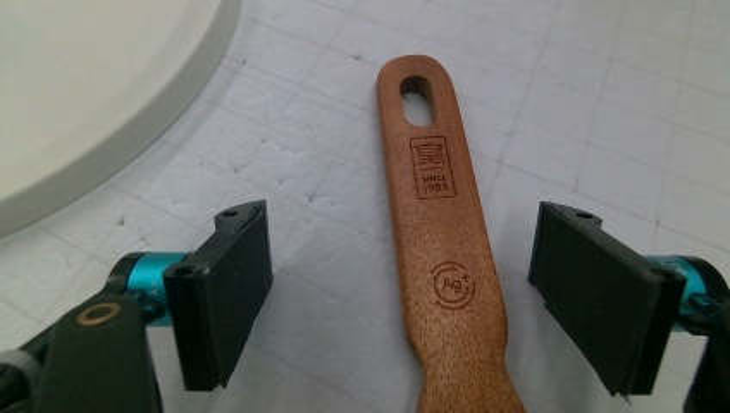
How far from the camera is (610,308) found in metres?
0.066

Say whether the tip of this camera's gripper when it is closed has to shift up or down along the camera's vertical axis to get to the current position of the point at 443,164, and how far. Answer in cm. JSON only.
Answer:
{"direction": "up", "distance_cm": 1.9}

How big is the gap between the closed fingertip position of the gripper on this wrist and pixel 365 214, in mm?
11

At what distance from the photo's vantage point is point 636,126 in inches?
4.81

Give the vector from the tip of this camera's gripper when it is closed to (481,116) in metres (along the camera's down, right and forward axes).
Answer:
(-0.037, 0.029, 0.010)

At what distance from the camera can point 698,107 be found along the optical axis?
0.125 meters

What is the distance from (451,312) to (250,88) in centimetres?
9.7

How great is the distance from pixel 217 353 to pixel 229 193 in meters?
0.058

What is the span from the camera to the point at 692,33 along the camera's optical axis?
0.455ft

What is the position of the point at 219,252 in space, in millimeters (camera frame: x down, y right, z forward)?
(8, -26, 67)

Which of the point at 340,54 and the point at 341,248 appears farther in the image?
the point at 340,54

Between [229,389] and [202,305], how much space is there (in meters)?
0.041

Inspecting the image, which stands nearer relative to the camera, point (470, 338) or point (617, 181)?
point (470, 338)

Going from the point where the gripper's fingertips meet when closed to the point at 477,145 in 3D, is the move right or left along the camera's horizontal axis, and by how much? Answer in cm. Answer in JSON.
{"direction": "right", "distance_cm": 2.6}

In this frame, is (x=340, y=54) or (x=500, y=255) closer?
(x=500, y=255)

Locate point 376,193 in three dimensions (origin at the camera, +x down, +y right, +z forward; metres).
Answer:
(-0.004, 0.003, 0.112)

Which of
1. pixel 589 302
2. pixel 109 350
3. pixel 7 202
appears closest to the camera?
pixel 109 350

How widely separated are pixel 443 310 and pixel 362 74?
0.277ft

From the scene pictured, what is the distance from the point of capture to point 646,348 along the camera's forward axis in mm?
60

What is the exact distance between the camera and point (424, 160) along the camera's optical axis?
0.348 ft

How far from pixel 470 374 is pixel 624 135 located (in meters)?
0.093

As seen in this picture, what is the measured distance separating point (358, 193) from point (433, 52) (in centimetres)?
6.3

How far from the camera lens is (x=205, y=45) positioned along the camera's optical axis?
0.412ft

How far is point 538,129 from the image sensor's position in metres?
0.122

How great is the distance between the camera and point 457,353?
8.7 centimetres

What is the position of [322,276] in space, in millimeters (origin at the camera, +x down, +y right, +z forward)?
(19, -12, 102)

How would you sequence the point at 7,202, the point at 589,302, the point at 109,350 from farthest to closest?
the point at 7,202
the point at 589,302
the point at 109,350
